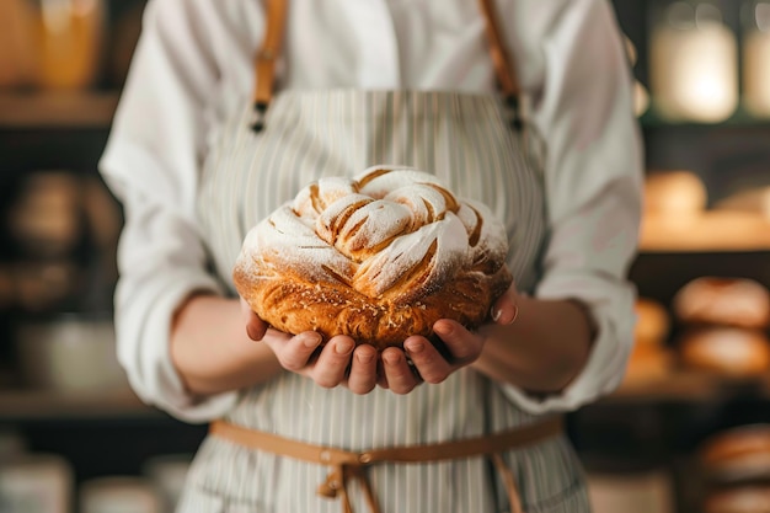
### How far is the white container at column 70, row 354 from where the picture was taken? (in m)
2.18m

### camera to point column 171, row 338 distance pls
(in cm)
132cm

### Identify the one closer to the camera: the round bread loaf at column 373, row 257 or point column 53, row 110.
The round bread loaf at column 373, row 257

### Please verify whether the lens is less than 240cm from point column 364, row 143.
Yes

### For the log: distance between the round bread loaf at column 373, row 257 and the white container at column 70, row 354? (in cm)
121cm

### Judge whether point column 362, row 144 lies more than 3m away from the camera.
No

